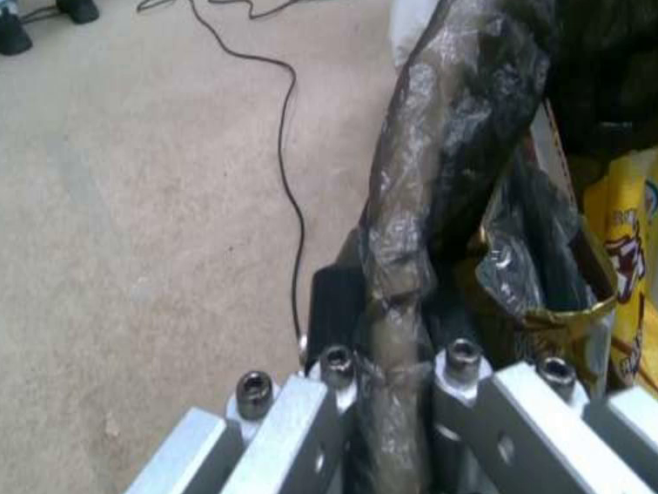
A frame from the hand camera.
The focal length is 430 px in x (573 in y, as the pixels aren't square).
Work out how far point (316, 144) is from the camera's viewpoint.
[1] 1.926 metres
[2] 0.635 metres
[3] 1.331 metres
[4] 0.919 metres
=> 4
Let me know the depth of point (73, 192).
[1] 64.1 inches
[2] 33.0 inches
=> 2
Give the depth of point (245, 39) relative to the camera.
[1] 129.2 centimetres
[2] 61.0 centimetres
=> 1
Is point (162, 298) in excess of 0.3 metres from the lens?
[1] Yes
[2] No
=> 1
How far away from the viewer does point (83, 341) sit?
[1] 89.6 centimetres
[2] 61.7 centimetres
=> 2
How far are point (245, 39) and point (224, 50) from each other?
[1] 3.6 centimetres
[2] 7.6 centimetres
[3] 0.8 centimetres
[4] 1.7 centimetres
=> 2
